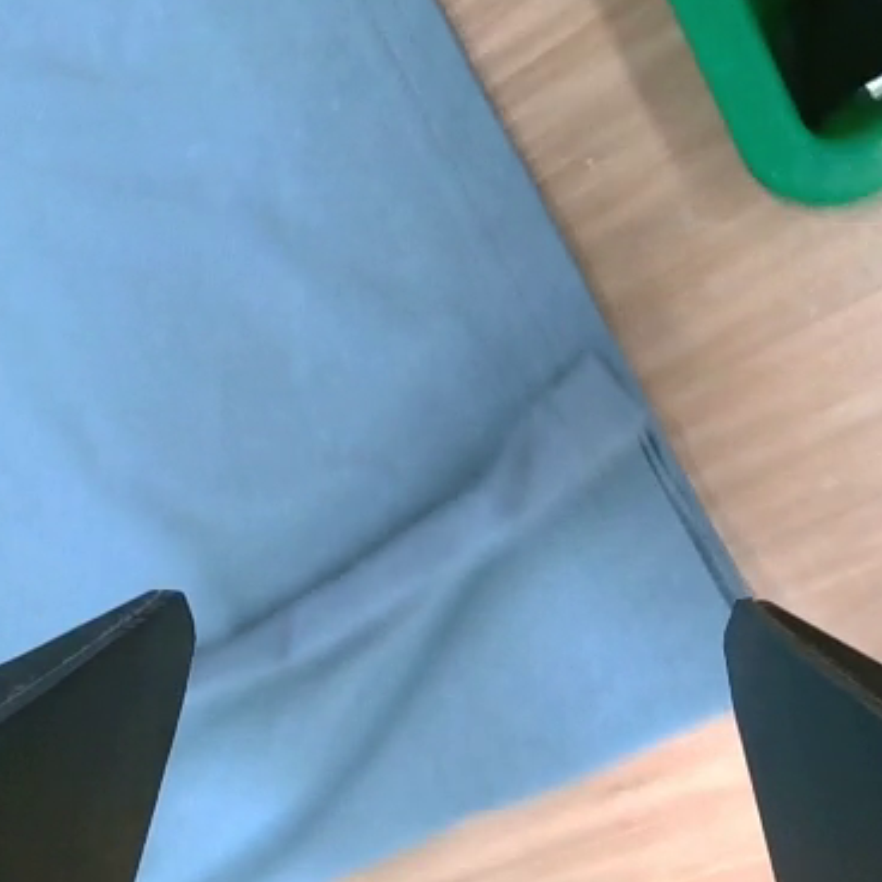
Q1. The grey-blue cloth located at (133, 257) within 0.4 m of the fingers' ends? (Y/N)
A1. Y

